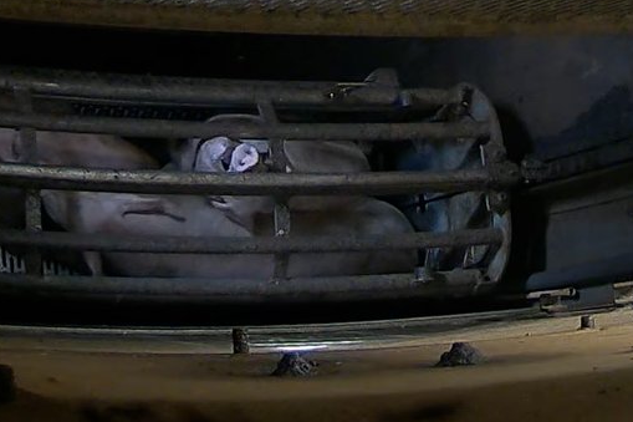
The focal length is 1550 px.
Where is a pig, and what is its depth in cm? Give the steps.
Position in the image: (220, 224)
Edge pixels: (49, 213), (414, 254)
Span in the image = sqrt((414 - 49)^2 + (254 - 213)^2) = 367 px
True span ≈ 102.8 cm
Distance = focal length * true span / span in the image = 1550 * 102.8 / 367 = 434.2 cm
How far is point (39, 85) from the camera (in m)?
4.146
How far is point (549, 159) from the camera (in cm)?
464.0
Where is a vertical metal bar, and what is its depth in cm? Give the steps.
Position in the image: (31, 193)
Edge pixels: (24, 89), (36, 273)
Span in the image = sqrt((36 - 24)^2 + (273 - 89)^2) = 184 px
True span ≈ 48.1 cm
Distance = focal length * true span / span in the image = 1550 * 48.1 / 184 = 405.2 cm
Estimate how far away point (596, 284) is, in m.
4.597
